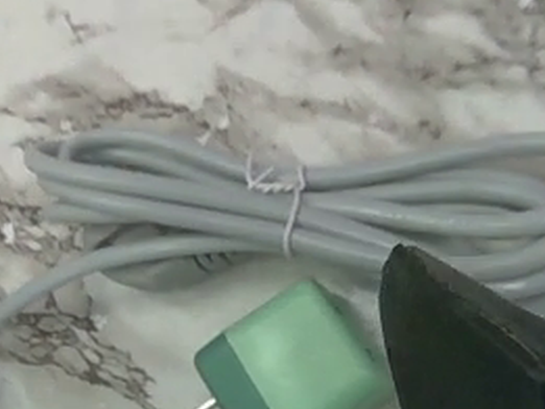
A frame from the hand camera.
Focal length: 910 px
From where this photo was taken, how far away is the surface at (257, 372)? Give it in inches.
10.7 in
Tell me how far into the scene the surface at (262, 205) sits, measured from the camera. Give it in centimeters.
27.2 cm
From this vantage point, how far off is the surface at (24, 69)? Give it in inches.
14.3 in
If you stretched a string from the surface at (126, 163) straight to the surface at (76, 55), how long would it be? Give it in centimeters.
7.4 cm
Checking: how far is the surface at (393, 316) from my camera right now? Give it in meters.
0.148 m
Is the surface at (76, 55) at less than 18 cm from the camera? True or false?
False
